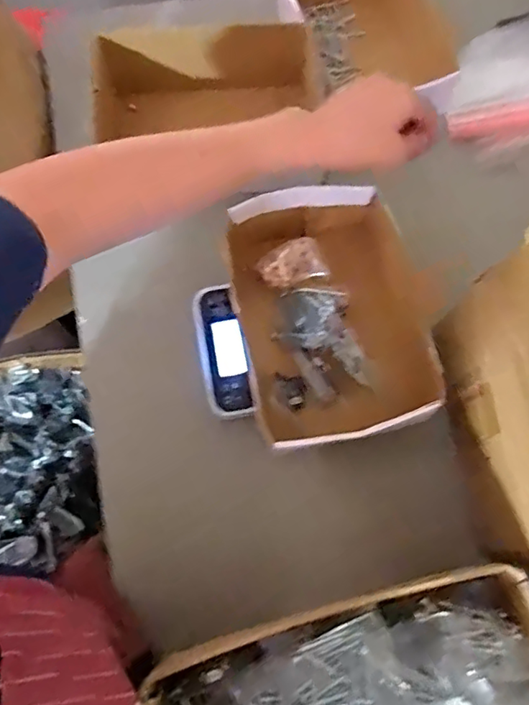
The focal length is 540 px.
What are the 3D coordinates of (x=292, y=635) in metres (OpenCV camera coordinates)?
(0.022, 0.210, 0.406)

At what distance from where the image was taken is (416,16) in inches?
30.37

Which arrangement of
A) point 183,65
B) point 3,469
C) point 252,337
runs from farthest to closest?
1. point 3,469
2. point 183,65
3. point 252,337

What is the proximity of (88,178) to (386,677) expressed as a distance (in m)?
0.410

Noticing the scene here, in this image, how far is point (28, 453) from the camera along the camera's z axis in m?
1.044

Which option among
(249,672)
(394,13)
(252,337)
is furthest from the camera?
(394,13)

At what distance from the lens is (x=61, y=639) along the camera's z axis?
0.897 ft

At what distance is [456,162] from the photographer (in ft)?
2.145

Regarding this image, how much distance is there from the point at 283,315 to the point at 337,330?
0.205 ft

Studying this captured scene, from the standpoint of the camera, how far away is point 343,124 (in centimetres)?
45.0

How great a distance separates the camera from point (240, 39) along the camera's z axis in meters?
0.644

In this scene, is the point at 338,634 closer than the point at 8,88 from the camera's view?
Yes

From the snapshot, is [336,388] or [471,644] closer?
[471,644]

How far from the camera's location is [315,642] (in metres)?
0.399

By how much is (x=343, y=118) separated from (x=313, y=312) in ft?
0.586

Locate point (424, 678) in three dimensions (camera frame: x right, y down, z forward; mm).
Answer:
(114, 230, 380)

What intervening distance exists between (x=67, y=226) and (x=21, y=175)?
4.2 cm

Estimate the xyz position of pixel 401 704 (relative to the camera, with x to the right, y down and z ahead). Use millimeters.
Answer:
(95, 241, 370)

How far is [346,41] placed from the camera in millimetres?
727

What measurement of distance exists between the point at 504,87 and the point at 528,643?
2.099 ft

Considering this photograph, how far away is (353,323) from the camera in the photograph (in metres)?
0.576

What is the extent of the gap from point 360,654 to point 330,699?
0.035m
